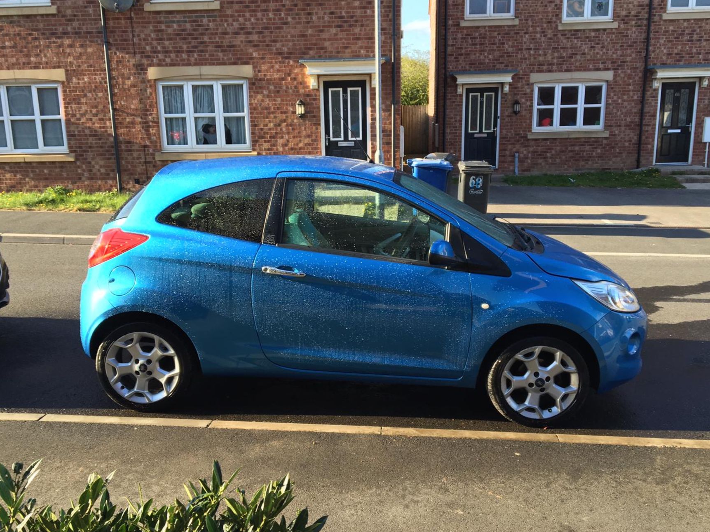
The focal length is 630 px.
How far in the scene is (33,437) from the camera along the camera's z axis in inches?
155

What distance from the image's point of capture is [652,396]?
4566 millimetres

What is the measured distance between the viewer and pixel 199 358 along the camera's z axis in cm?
420

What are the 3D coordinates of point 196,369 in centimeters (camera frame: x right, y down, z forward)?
(-109, 71, 435)

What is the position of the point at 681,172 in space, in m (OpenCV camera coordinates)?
(9.26, -2.66, 17.79)

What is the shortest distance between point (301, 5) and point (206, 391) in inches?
460

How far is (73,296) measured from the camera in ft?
23.4

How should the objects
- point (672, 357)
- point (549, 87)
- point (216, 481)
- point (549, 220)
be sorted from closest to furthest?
point (216, 481), point (672, 357), point (549, 220), point (549, 87)

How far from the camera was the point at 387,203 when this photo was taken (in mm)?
4160

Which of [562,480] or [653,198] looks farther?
[653,198]

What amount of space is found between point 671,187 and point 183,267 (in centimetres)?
1557

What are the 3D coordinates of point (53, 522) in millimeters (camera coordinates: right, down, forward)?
(-861, 733, 1818)

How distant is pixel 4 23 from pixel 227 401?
14003mm

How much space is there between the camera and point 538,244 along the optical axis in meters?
4.57

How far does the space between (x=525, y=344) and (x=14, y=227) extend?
10.2 meters

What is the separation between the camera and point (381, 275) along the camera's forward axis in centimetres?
394

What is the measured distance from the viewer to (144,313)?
4170 mm

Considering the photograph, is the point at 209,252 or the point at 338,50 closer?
the point at 209,252

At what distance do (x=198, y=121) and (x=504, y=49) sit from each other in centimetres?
886

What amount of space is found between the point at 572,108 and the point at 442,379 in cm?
1615

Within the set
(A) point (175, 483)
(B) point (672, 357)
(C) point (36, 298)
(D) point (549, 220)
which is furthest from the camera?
(D) point (549, 220)

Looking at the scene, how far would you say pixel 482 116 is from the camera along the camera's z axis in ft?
60.6
